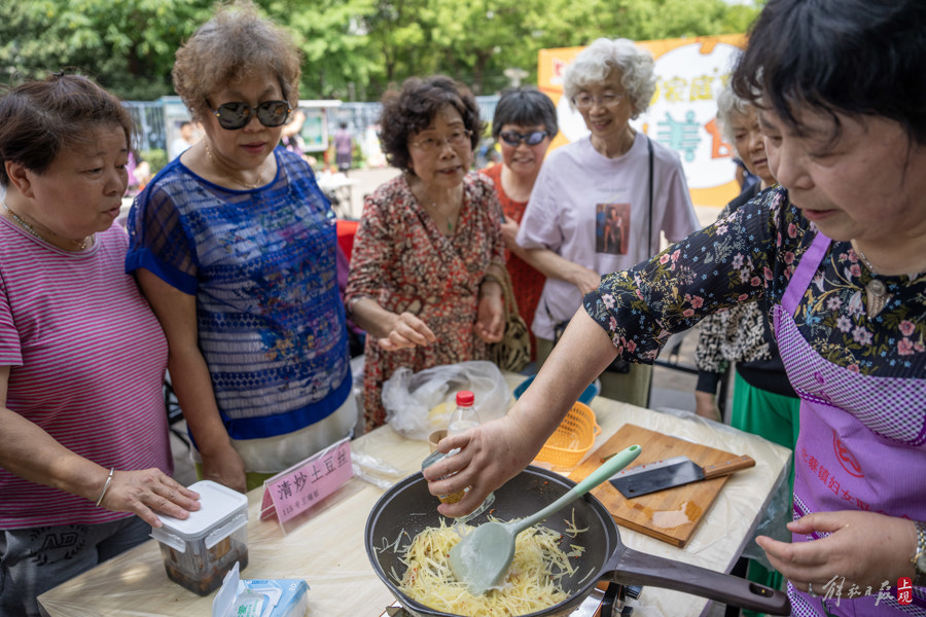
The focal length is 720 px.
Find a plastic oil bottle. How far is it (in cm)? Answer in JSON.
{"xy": [455, 427], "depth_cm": 124.1}
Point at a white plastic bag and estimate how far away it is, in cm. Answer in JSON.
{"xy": [440, 390], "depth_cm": 150.5}
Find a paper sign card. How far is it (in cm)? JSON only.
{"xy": [307, 482], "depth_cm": 115.0}
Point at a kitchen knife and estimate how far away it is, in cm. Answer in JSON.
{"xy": [672, 474], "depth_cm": 120.0}
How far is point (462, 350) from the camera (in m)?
1.663
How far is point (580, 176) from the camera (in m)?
1.838
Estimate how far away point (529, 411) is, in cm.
86.8
